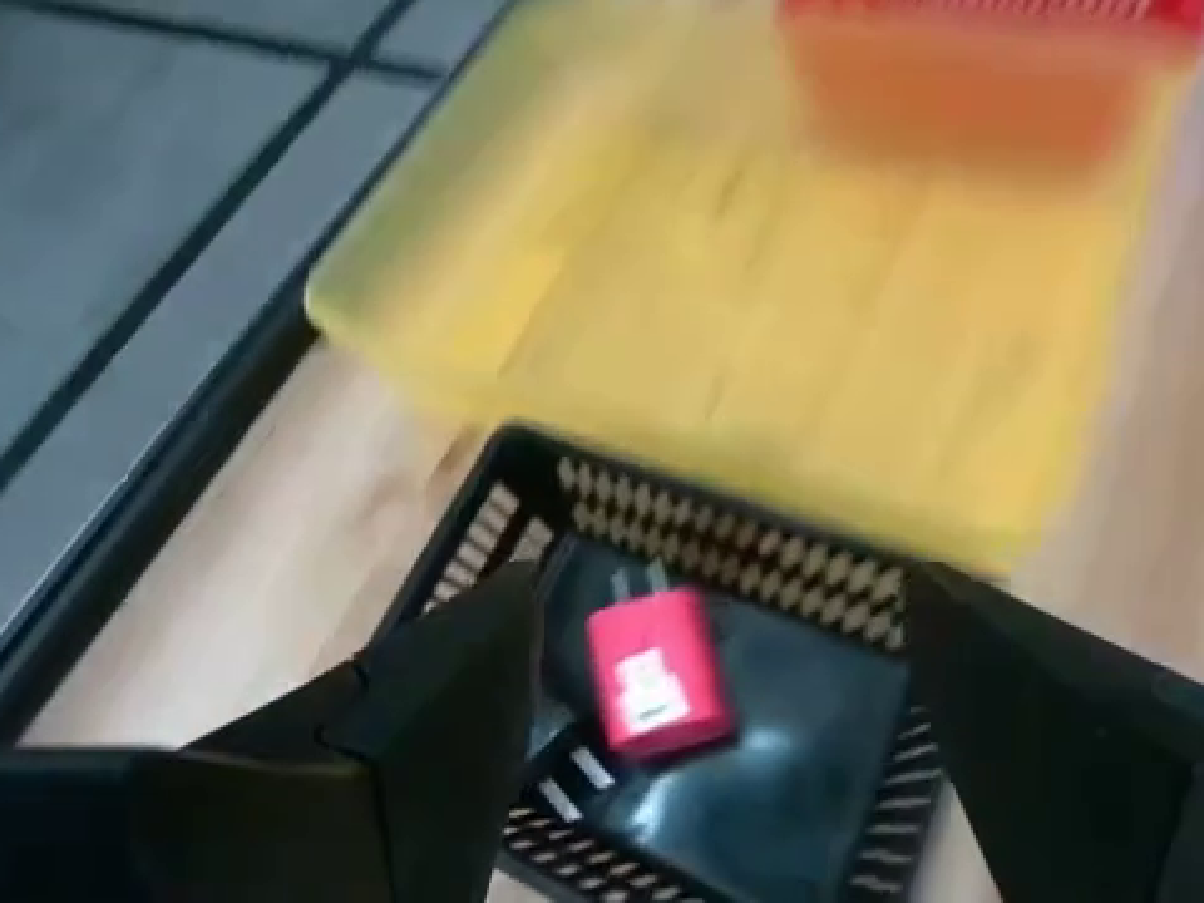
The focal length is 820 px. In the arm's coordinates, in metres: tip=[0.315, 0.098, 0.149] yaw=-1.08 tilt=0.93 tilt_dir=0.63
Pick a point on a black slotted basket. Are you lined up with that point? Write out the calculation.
Black slotted basket: pixel (776, 818)
Where the gripper would land, going straight down: (787, 802)
Gap right in the image ~ -0.004 m
Gap up in the image ~ -0.005 m
Image right, in the arm's axes = (cos(yaw), sin(yaw)) = (cos(-1.08), sin(-1.08)) = (0.471, -0.882)
Image up, in the arm's axes = (-sin(yaw), cos(yaw)) = (0.882, 0.471)
Move = gap right * image right + gap up * image up = -0.004 * (0.471, -0.882) + (-0.005) * (0.882, 0.471) = (-0.006, 0.001) m
Target = tip + move = (0.315, 0.098) + (-0.006, 0.001) = (0.309, 0.099) m
Length of the move = sqrt((-0.006)**2 + 0.001**2) = 0.006 m
Lined up (within 0.02 m)? 0.006 < 0.02, so yes
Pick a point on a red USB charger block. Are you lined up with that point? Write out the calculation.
Red USB charger block: pixel (658, 678)
Where the gripper would land, going straight down: (787, 802)
Gap right in the image ~ -0.031 m
Gap up in the image ~ 0.028 m
Image right, in the arm's axes = (cos(yaw), sin(yaw)) = (cos(-1.08), sin(-1.08)) = (0.471, -0.882)
Image up, in the arm's axes = (-sin(yaw), cos(yaw)) = (0.882, 0.471)
Move = gap right * image right + gap up * image up = -0.031 * (0.471, -0.882) + 0.028 * (0.882, 0.471) = (0.010, 0.041) m
Target = tip + move = (0.315, 0.098) + (0.010, 0.041) = (0.325, 0.139) m
Length of the move = sqrt(0.010**2 + 0.041**2) = 0.042 m
Lined up (within 0.02 m)? 0.042 >= 0.02, so no
